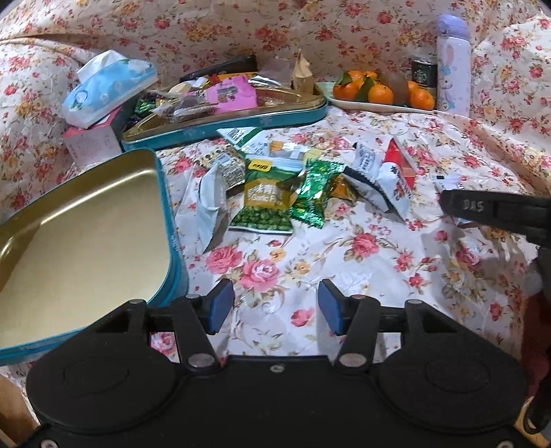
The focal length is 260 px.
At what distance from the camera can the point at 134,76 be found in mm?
311

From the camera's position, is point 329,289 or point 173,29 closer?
point 329,289

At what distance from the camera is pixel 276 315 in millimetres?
162

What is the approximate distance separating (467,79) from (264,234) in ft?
1.381

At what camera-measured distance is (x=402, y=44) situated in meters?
0.346

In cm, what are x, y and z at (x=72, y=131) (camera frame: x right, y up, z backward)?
(-31.6, 14.2, -28.0)

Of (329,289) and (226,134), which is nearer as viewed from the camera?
(329,289)

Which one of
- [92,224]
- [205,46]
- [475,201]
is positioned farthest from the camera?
[205,46]

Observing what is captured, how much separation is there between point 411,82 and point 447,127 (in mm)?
123

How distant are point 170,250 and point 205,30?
390 millimetres

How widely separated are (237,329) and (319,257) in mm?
79

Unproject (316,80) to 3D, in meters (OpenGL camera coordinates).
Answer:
(0.076, 0.284, -0.445)

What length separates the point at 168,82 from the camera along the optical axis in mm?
419

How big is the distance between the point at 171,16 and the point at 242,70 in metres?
0.167

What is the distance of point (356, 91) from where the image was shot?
13.34 inches

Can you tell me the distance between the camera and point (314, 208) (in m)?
0.208

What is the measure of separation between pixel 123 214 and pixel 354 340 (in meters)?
0.253

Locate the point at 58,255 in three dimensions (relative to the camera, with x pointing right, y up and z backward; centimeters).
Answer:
(-24.1, -3.4, -20.3)

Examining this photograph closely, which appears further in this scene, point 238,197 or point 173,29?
point 173,29

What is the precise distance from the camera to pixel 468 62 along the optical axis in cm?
27.2

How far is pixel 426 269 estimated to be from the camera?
17.1cm

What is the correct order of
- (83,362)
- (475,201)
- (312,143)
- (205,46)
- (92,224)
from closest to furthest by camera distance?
1. (83,362)
2. (475,201)
3. (92,224)
4. (312,143)
5. (205,46)

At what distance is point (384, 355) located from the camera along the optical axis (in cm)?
13.3
